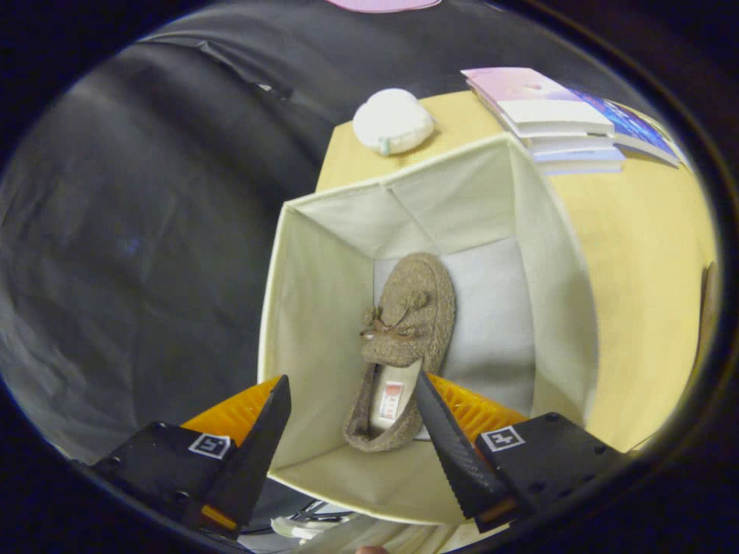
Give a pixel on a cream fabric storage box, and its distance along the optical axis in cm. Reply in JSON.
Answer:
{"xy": [326, 308], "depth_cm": 23.3}

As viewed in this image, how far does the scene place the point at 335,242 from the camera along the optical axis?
26.1 cm

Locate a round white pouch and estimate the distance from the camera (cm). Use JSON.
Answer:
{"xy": [392, 121], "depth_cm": 33.1}

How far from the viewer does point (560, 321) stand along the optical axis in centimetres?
12.6

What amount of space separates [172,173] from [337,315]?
444 mm

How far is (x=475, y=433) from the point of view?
0.237ft

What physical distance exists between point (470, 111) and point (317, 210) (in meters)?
0.426

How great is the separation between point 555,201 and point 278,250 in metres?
0.196

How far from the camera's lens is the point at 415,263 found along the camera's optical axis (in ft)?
0.858

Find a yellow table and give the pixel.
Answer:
(641,277)

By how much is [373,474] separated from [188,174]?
59.3 centimetres

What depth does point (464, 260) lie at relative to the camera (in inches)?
10.82

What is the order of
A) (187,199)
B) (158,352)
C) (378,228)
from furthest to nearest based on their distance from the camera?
(187,199)
(158,352)
(378,228)

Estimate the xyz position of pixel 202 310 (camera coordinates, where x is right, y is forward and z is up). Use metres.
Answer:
(-0.319, 0.405, -0.071)

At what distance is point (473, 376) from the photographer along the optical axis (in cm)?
22.4

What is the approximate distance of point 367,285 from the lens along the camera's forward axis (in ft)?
1.017

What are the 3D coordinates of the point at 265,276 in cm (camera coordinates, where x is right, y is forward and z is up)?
(-23.4, 53.9, 0.3)

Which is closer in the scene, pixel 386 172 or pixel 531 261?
pixel 531 261

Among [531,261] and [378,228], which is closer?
[531,261]

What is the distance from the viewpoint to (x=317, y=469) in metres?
0.145
